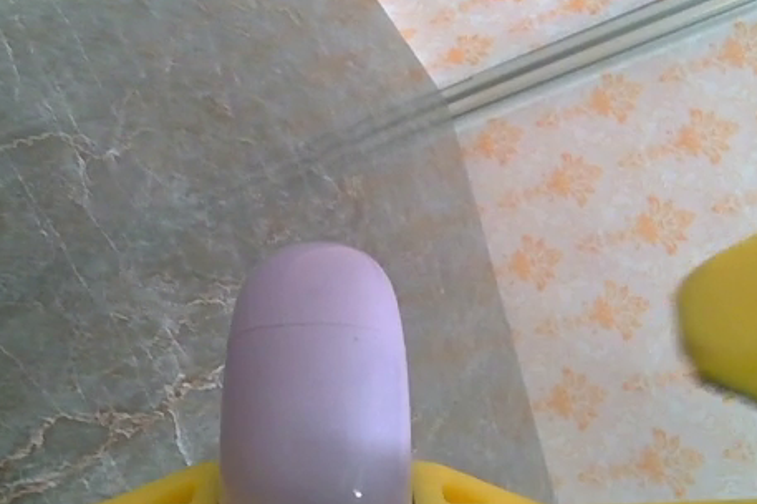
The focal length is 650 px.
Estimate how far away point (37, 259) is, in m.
0.13
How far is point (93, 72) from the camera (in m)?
0.16
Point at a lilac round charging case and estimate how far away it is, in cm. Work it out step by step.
Location: (315, 438)
Endpoints: (221, 446), (409, 446)
Apparent size = 409 - 221 = 188 px
Real size: about 1.9 cm
Depth = focal length * real size / apparent size = 650 * 1.9 / 188 = 6.6 cm
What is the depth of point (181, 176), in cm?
18.5
